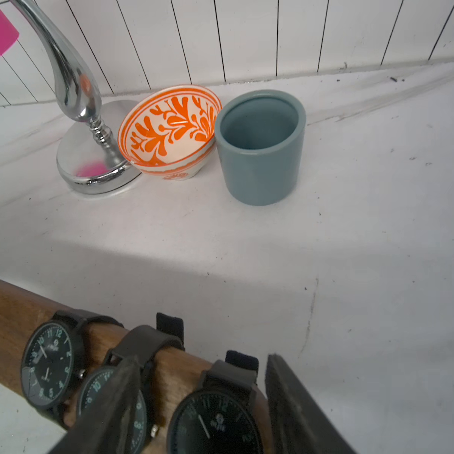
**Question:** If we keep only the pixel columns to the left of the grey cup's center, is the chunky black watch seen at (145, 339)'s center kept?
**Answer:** yes

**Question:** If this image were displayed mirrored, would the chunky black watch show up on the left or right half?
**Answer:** right

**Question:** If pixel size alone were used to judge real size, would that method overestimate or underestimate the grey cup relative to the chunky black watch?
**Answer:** underestimate

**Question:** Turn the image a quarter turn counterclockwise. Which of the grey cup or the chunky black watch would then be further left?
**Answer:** the grey cup

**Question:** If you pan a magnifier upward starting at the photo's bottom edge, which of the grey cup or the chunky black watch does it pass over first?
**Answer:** the chunky black watch

